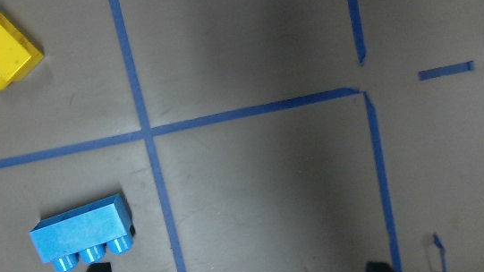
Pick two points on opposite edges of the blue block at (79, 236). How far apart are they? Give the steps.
True span ~ 10.0 cm
Opposite edges: (37, 252), (131, 219)
Span in pixels = sqrt((131 - 37)**2 + (252 - 219)**2) = 100 px
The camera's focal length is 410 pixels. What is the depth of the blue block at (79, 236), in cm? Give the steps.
Distance = focal length * true span / span in pixels = 410 * 10.0 / 100 = 41.0 cm
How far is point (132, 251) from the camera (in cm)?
46.4
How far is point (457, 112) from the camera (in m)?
0.447
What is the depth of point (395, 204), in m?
0.461
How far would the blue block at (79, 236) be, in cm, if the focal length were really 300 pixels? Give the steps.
Distance = focal length * true span / span in pixels = 300 * 10.0 / 100 = 30.0 cm
